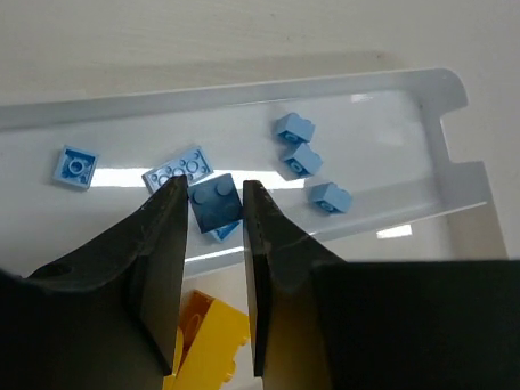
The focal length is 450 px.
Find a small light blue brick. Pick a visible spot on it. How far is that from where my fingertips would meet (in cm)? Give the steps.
Where the fingertips would meet: pixel (222, 188), depth ≈ 14.9 cm
Small light blue brick: pixel (303, 162), depth ≈ 23.3 cm
Forward = object depth - fingertip depth = 23.3 - 14.9 = 8.4 cm
Right of the fingertips ≈ 3.9 cm
Down from the fingertips ≈ -0.4 cm
Straight-line distance = sqrt(forward^2 + right^2 + down^2) = sqrt(8.4^2 + 3.9^2 + (-0.4)^2) = 9.3 cm
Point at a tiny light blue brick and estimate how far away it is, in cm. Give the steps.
Pixel: (332, 198)
Edges: (314, 187), (348, 209)
Apparent size = sqrt((348 - 314)^2 + (209 - 187)^2) = 40 px
Physical size ≈ 2.2 cm
Depth = focal length * physical size / apparent size = 450 * 2.2 / 40 = 24.8 cm
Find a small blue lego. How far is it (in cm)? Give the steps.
Pixel: (75, 164)
Edges: (70, 185), (81, 149)
Apparent size = sqrt((81 - 70)^2 + (185 - 149)^2) = 38 px
Physical size ≈ 1.7 cm
Depth = focal length * physical size / apparent size = 450 * 1.7 / 38 = 20.1 cm
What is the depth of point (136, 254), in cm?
8.4
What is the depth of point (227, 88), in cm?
20.8
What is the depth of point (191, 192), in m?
0.145
